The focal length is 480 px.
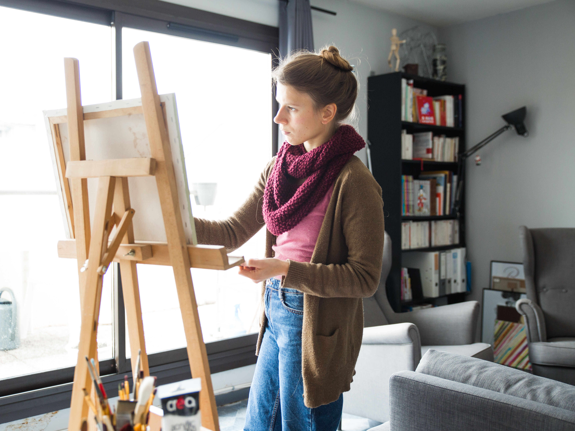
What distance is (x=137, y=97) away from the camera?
3.36ft

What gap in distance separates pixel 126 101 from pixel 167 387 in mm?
594

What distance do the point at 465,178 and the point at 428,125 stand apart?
29.1 inches

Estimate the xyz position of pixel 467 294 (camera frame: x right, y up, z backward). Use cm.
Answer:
(148, -65, -399)

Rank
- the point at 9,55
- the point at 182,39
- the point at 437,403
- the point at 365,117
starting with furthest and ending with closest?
the point at 365,117 → the point at 182,39 → the point at 9,55 → the point at 437,403

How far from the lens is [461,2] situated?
11.3 feet

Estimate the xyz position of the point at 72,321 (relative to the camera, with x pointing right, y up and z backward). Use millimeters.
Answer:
(-1117, -550, -2500)

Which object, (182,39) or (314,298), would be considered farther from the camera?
(182,39)

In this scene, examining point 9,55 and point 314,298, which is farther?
point 9,55

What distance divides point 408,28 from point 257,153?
1.77 metres

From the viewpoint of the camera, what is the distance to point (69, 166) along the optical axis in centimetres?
108

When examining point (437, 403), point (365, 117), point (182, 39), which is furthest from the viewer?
point (365, 117)

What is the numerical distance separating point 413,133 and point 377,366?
201 centimetres

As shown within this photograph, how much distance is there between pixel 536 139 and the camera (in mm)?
3571

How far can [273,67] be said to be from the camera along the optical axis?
2953 millimetres

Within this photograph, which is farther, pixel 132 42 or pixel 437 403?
pixel 132 42

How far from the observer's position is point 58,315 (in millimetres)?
2462

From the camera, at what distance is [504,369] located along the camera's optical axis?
3.83ft

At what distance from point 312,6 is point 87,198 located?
8.07 ft

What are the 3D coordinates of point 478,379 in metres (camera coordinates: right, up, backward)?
(0.45, -0.39, -1.14)

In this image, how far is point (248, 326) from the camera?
3.02 meters

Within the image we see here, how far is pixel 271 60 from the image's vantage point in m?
2.99

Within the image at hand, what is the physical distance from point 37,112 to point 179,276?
1741mm
